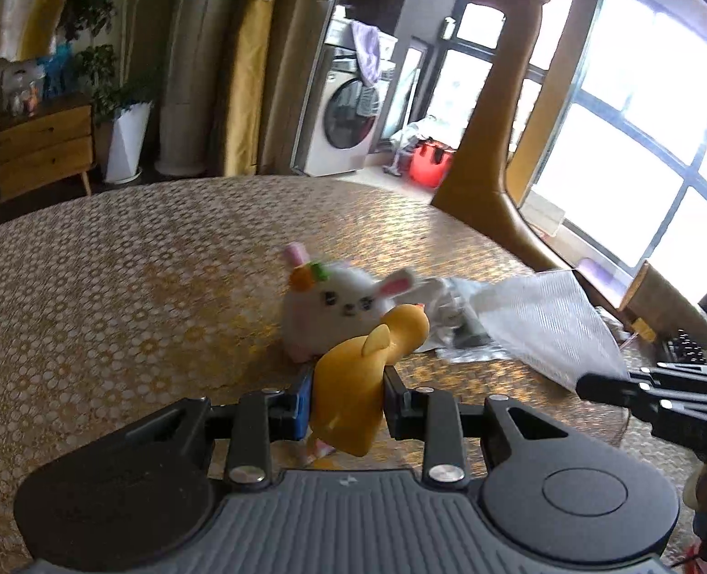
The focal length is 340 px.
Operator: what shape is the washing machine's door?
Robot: round
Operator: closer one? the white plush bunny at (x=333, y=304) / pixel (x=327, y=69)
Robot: white plush bunny at (x=333, y=304)
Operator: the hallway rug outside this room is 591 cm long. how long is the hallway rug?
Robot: the hallway rug is 591 cm long.
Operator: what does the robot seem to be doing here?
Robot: picking up a yellow toy
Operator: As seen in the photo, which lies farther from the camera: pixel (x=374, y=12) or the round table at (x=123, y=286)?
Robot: pixel (x=374, y=12)
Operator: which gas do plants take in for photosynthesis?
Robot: carbon dioxide
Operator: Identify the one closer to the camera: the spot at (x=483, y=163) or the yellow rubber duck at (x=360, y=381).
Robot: yellow rubber duck
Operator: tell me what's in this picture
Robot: a black gripper holds a yellow toy over a flower-patterned table with a white bunny toy on it, while another gripper holds a whitish bag and a washing machine stands in the background.
